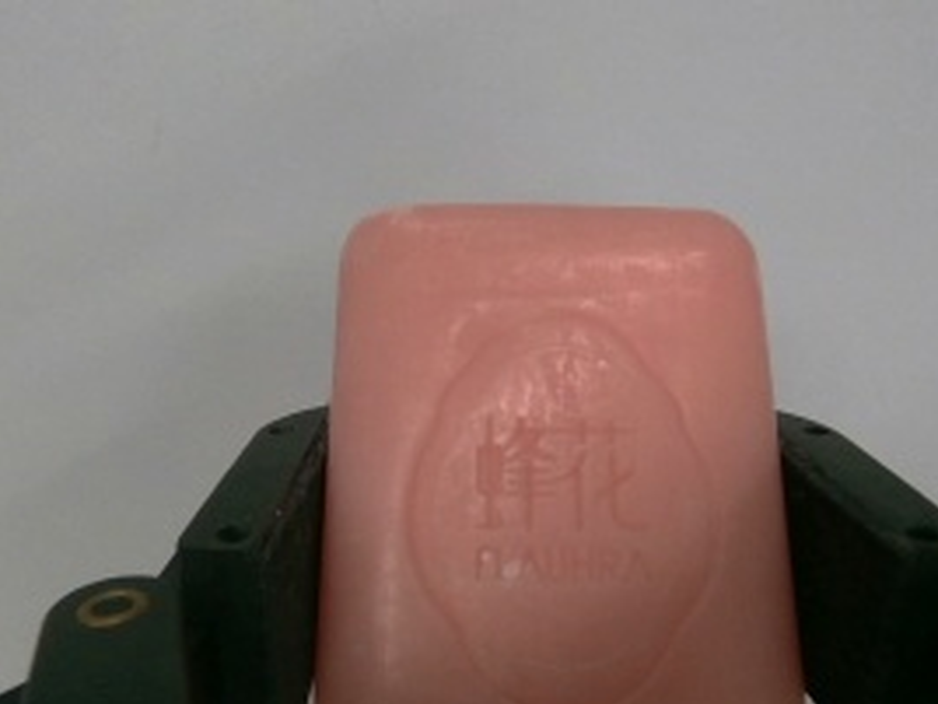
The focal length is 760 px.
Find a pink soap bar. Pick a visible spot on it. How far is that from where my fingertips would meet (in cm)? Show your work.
Where the fingertips would meet: at (523, 471), depth ≈ 11.4 cm
Pink soap bar: at (558, 684), depth ≈ 7.5 cm
Ahead = object depth - fingertip depth = 7.5 - 11.4 = -3.9 cm
Right of the fingertips ≈ 0.0 cm
Down from the fingertips ≈ 1.9 cm
Distance = √(ahead² + right² + down²) = √((-3.9)² + 0.0² + 1.9²) = 4.3 cm
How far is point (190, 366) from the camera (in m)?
0.151
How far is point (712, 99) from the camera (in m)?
0.173
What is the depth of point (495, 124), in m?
0.171
